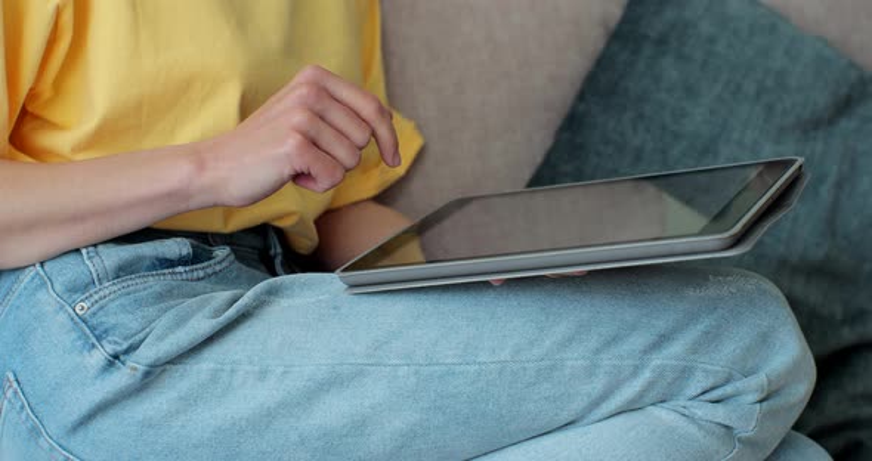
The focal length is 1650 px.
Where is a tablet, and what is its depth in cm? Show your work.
Position in the image: (577, 225)
Edges: (337, 274), (798, 176)
Span in pixels = sqrt((798 - 337)^2 + (274 - 176)^2) = 471 px
True span: about 25.0 cm
Depth = focal length * true span / span in pixels = 1650 * 25.0 / 471 = 87.6 cm
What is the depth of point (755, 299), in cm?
86.6
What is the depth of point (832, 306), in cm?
109.4
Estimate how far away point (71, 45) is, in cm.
90.2
